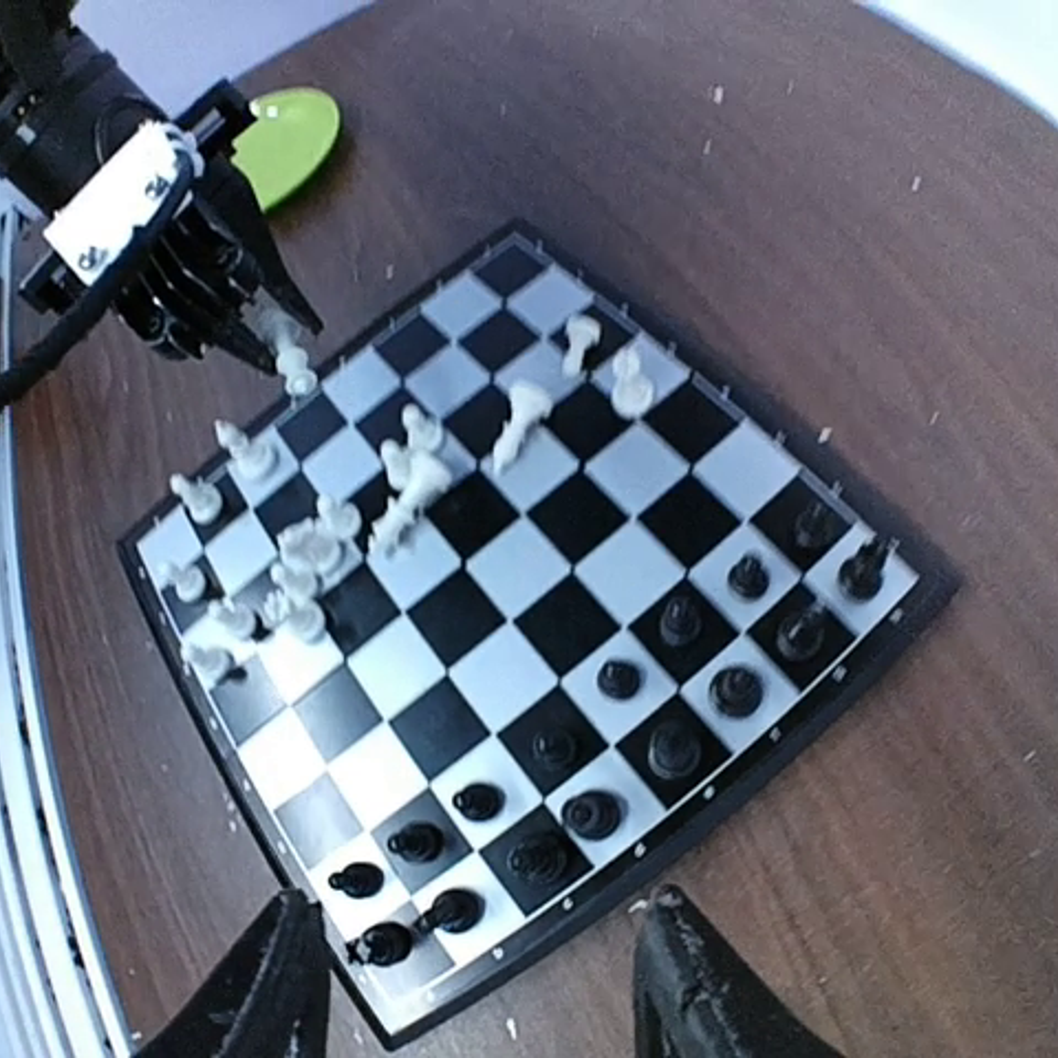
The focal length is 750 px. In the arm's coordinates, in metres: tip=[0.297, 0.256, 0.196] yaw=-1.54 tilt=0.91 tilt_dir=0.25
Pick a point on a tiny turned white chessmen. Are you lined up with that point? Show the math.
Tiny turned white chessmen: at (583, 331)
Where the gripper would land if lowered vertically: (607, 887)
Gap right in the picture ≈ 0.010 m (measured in the arm's xy plane; from this camera angle, the point appears left of the landing spot)
Gap up in the picture ≈ 0.226 m
Picture right, in the arm's axes = (cos(yaw), sin(yaw)) = (cos(-1.54), sin(-1.54)) = (0.031, -1.000)
Picture up, in the arm's axes = (-sin(yaw), cos(yaw)) = (1.000, 0.031)
Move = gap right * picture right + gap up * picture up = 0.010 * (0.031, -1.000) + 0.226 * (1.000, 0.031) = (0.226, -0.003) m
New position = tip + move = (0.297, 0.256) + (0.226, -0.003) = (0.523, 0.253) m
Distance to move = sqrt(0.226^2 + (-0.003)^2) = 0.226 m
Lined up (within 0.02 m)? 0.226 >= 0.02, so no
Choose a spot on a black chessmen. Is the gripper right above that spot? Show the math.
Black chessmen: at (594, 814)
Where the gripper would land if lowered vertically: (607, 887)
Gap right in the picture ≈ -0.002 m
Gap up in the picture ≈ 0.026 m
Picture right, in the arm's axes = (cos(yaw), sin(yaw)) = (cos(-1.54), sin(-1.54)) = (0.031, -1.000)
Picture up, in the arm's axes = (-sin(yaw), cos(yaw)) = (1.000, 0.031)
Move = gap right * picture right + gap up * picture up = -0.002 * (0.031, -1.000) + 0.026 * (1.000, 0.031) = (0.026, 0.003) m
New position = tip + move = (0.297, 0.256) + (0.026, 0.003) = (0.323, 0.259) m
Distance to move = sqrt(0.026^2 + 0.003^2) = 0.026 m
Lined up (within 0.02 m)? 0.026 >= 0.02, so no
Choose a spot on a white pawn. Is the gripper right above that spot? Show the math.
White pawn: at (633, 395)
Where the gripper would land if lowered vertically: (607, 887)
Gap right in the picture ≈ 0.028 m
Gap up in the picture ≈ 0.193 m
Picture right, in the arm's axes = (cos(yaw), sin(yaw)) = (cos(-1.54), sin(-1.54)) = (0.031, -1.000)
Picture up, in the arm's axes = (-sin(yaw), cos(yaw)) = (1.000, 0.031)
Move = gap right * picture right + gap up * picture up = 0.028 * (0.031, -1.000) + 0.193 * (1.000, 0.031) = (0.194, -0.022) m
New position = tip + move = (0.297, 0.256) + (0.194, -0.022) = (0.491, 0.234) m
Distance to move = sqrt(0.194^2 + (-0.022)^2) = 0.195 m
Lined up (within 0.02 m)? 0.195 >= 0.02, so no
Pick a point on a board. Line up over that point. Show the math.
Board: at (450, 671)
Where the gripper would land if lowered vertically: (607, 887)
Gap right in the picture ≈ -0.056 m
Gap up in the picture ≈ 0.086 m
Picture right, in the arm's axes = (cos(yaw), sin(yaw)) = (cos(-1.54), sin(-1.54)) = (0.031, -1.000)
Picture up, in the arm's axes = (-sin(yaw), cos(yaw)) = (1.000, 0.031)
Move = gap right * picture right + gap up * picture up = -0.056 * (0.031, -1.000) + 0.086 * (1.000, 0.031) = (0.084, 0.059) m
New position = tip + move = (0.297, 0.256) + (0.084, 0.059) = (0.381, 0.315) m
Distance to move = sqrt(0.084^2 + 0.059^2) = 0.103 m
Lined up before the move (within 0.02 m)? 0.103 >= 0.02, so no
